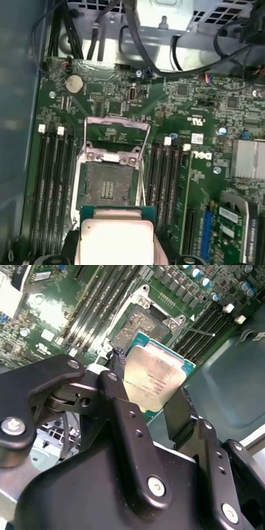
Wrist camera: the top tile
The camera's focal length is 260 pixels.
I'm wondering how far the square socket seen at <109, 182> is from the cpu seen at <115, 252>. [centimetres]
It comes to 14.1 centimetres.
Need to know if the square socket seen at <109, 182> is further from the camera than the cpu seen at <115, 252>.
Yes
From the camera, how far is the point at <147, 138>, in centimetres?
Around 30.0 centimetres.
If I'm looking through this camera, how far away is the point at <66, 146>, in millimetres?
Approximately 286 millimetres.
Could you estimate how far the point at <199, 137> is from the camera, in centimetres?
30.7 centimetres.
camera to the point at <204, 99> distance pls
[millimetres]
Maybe 310 millimetres.
